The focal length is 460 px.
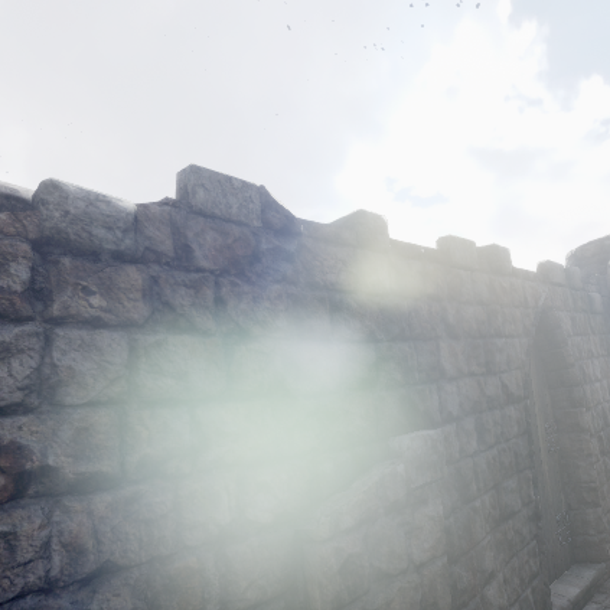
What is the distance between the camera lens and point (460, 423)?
4.66m

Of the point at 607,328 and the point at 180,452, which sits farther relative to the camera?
the point at 607,328

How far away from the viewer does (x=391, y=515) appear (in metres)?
3.34

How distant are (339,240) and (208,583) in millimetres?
2620

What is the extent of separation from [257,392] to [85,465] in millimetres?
1078

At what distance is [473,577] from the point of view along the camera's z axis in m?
4.29

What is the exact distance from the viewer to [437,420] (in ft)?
14.3

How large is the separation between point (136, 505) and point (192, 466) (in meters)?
0.35

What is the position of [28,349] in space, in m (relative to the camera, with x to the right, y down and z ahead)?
(-1.31, 0.22, 2.38)

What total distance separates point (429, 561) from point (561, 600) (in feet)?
12.4

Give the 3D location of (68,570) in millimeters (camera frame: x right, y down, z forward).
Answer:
(-1097, 1250, 2289)

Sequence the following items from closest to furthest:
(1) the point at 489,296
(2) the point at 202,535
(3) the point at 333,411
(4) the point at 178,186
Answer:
(2) the point at 202,535 < (4) the point at 178,186 < (3) the point at 333,411 < (1) the point at 489,296

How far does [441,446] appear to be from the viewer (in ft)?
12.4

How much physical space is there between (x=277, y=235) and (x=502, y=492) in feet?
12.9

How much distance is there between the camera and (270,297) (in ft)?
11.1

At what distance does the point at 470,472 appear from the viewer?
463 cm

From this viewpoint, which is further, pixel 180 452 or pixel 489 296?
pixel 489 296

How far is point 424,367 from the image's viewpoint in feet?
14.3

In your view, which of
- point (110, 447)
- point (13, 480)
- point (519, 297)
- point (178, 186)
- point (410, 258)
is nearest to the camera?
point (13, 480)

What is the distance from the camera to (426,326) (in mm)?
4521

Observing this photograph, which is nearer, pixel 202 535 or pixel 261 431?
pixel 202 535

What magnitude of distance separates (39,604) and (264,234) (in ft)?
7.97

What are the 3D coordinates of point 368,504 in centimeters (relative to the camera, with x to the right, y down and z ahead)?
(46, 141, 322)
